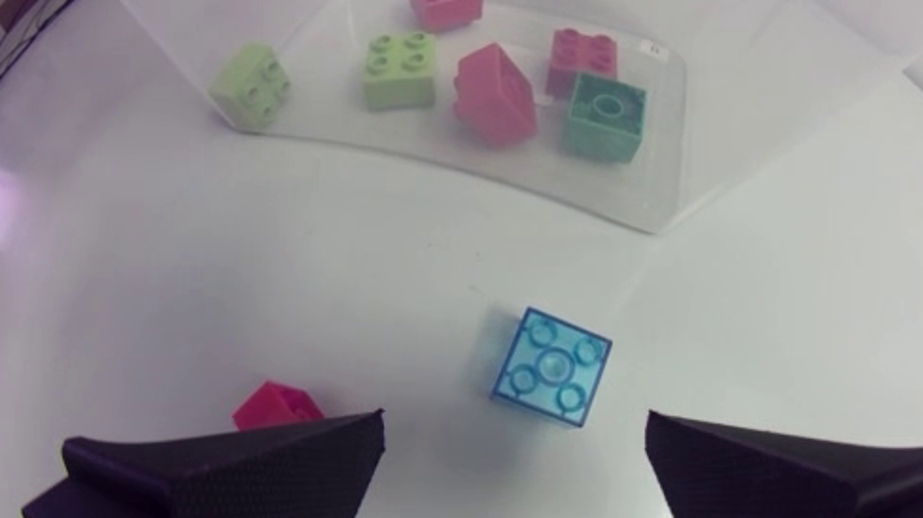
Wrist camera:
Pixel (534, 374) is 18 mm above the table.
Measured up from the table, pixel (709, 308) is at 0 mm.
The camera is 155 mm above the table.
